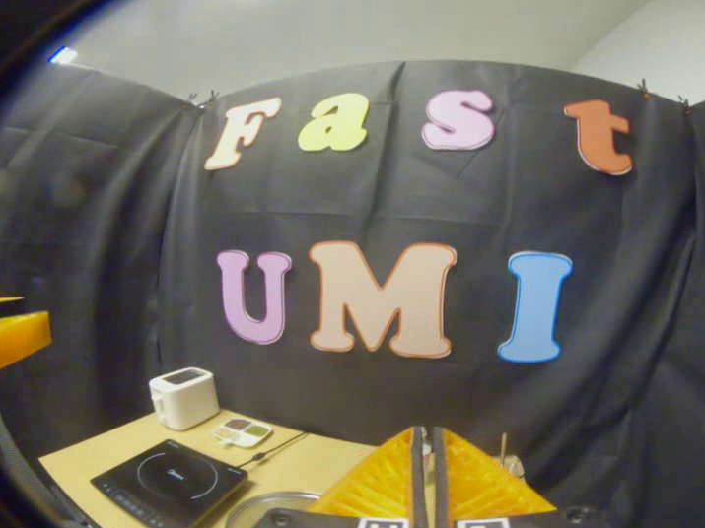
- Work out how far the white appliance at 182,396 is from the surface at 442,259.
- 87.1 cm
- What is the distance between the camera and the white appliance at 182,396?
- 78.6 cm
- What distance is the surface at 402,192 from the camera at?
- 80.4 cm
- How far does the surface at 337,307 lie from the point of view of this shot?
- 84.1 cm
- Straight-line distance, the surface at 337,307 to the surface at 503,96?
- 84.3 cm
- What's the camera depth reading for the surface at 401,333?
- 77.6 cm
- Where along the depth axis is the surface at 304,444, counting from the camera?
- 79.2 cm
